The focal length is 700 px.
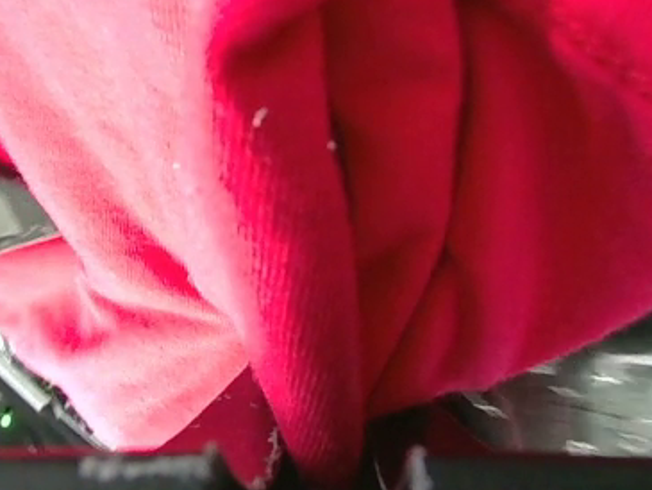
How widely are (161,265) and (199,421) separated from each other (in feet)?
0.17

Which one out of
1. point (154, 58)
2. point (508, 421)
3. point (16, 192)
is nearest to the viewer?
point (154, 58)

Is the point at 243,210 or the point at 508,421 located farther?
the point at 508,421

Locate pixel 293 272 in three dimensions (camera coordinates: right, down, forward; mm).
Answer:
(-3, 3, 75)

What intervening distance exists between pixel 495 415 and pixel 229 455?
0.07 m

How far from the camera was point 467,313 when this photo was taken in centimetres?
8.8

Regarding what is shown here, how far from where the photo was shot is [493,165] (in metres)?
0.08

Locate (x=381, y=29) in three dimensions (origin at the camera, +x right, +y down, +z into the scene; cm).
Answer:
(0.6, -2.2, 7.2)

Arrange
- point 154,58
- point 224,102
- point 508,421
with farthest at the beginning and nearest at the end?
point 508,421, point 154,58, point 224,102

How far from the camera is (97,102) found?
0.12 m

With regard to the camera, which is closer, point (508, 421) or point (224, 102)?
point (224, 102)

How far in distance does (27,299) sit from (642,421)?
0.16 metres

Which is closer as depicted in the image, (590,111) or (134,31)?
(590,111)

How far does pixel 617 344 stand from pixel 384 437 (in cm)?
4.3

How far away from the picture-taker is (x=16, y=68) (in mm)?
127

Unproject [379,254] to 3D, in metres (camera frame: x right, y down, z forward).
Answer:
(0.006, 0.001, 0.083)

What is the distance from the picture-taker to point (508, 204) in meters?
0.08

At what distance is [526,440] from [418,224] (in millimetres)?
71

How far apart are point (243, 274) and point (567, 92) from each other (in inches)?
1.56

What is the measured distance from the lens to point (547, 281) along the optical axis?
0.09 m

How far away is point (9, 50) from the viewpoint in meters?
0.12

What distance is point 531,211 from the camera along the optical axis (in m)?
0.08

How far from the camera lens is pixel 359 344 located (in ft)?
0.27
